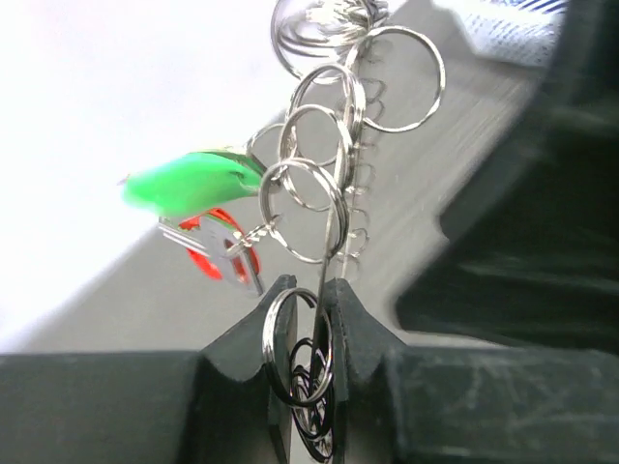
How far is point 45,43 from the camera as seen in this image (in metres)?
0.51

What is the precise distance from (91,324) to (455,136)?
1.976 ft

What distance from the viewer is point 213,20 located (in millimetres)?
598

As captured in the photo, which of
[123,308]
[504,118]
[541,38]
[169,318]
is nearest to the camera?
[541,38]

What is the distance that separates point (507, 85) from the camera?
20.73 inches

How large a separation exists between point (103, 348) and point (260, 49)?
1.678ft

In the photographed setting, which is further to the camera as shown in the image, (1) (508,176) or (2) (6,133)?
(2) (6,133)

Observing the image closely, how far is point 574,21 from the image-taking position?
85 mm

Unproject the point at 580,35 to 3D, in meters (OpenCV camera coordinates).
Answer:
(0.055, -0.040, 0.083)

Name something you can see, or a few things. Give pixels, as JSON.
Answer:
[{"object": "green key", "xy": [191, 183]}, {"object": "keyring", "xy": [342, 223]}]

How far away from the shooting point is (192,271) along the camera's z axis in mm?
611

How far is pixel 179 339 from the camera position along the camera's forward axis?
554 millimetres

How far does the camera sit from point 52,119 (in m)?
0.55

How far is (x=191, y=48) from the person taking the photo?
1.969ft

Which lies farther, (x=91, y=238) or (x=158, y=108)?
(x=91, y=238)

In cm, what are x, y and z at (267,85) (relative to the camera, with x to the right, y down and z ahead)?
(-7.0, -24.3, 69.5)

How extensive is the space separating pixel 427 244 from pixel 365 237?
0.253 feet

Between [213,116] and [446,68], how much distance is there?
36.1 cm
